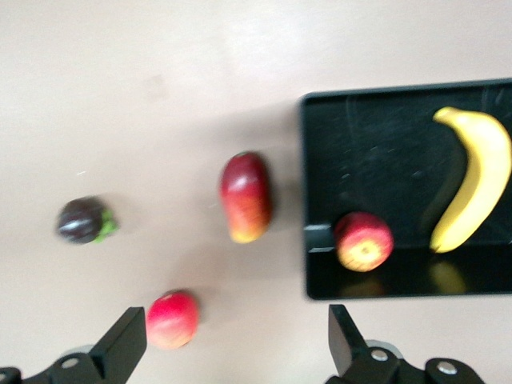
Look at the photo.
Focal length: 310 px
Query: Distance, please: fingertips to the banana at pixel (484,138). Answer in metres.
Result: 0.344
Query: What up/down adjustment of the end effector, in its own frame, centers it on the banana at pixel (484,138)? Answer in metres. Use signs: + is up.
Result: 0.110
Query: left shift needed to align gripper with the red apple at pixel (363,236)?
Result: No.
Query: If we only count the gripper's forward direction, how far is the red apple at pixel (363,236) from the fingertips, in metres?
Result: 0.217
